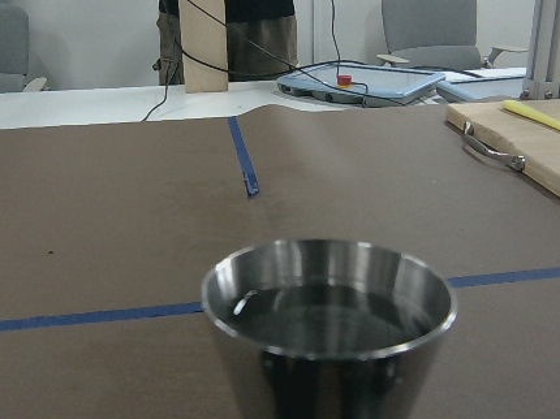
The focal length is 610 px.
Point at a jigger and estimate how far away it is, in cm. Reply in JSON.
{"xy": [330, 328], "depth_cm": 21.0}
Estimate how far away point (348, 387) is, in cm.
16.2
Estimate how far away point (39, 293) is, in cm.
35.6
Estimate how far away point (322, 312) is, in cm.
21.6
